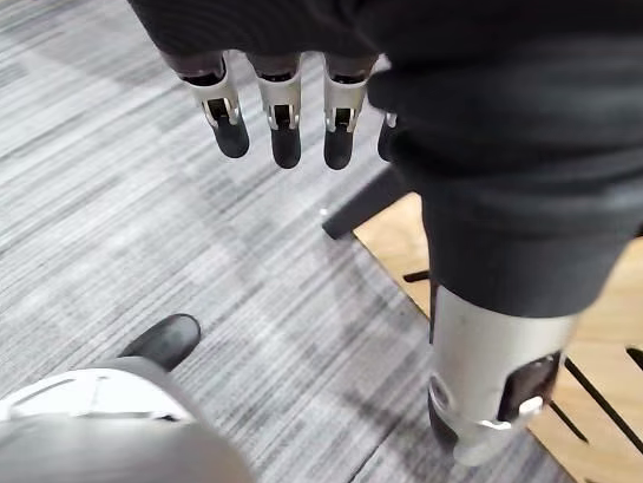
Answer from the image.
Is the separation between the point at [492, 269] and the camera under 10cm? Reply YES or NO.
YES
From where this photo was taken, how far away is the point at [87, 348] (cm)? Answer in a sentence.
The distance from the camera to the point at [87, 348] is 51.5cm.
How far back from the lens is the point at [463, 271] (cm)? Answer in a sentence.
Looking through the camera, the point at [463, 271] is about 7.0cm away.
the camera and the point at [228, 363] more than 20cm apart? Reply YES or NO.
YES
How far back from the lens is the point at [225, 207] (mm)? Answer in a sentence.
The point at [225, 207] lies at roughly 625mm from the camera.
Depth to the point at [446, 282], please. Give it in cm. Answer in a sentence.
In this image, the depth of the point at [446, 282] is roughly 7.5cm.
